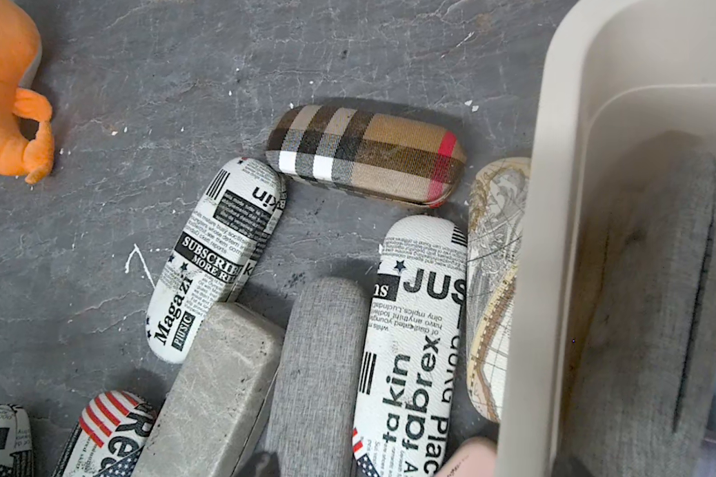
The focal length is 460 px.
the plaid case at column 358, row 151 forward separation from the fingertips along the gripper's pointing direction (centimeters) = 26
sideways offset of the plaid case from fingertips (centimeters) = 5 to the left
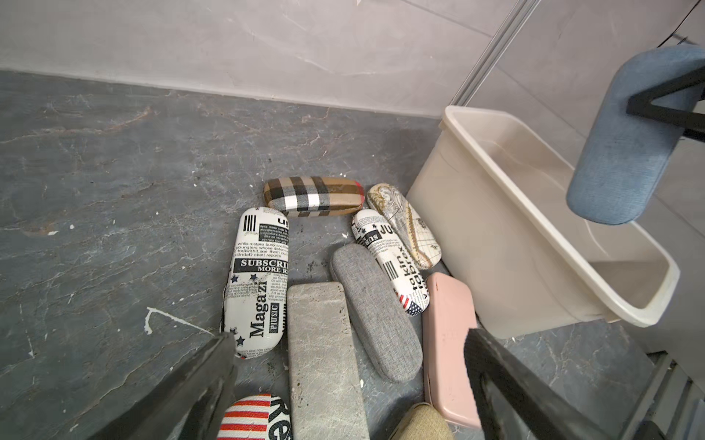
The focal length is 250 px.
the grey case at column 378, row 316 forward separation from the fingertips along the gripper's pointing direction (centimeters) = 14
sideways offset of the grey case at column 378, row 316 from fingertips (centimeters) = 3 to the right
